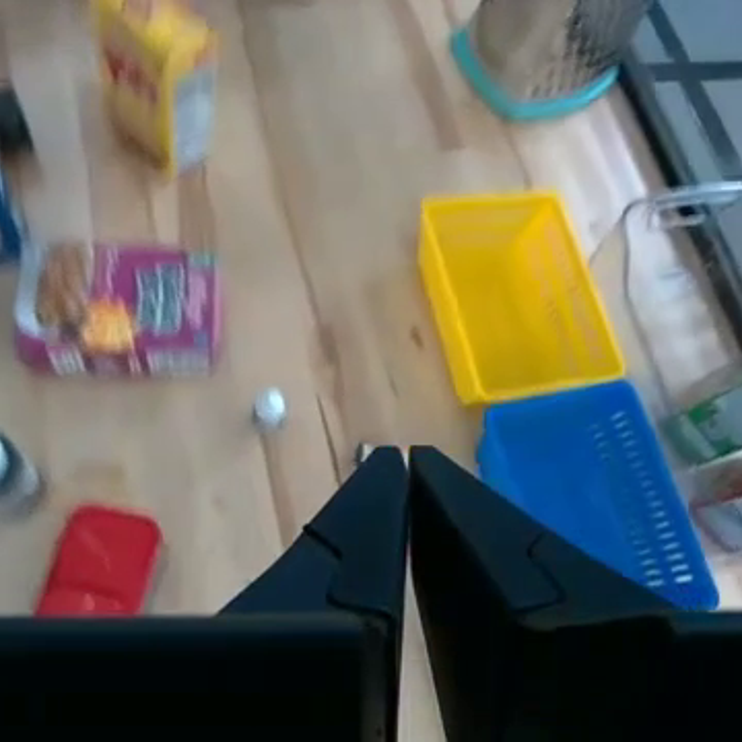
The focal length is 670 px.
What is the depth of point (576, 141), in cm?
60.4
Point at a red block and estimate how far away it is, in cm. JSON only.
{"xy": [97, 557], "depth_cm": 32.2}
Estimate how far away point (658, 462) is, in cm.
43.7
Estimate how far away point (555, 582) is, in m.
0.062
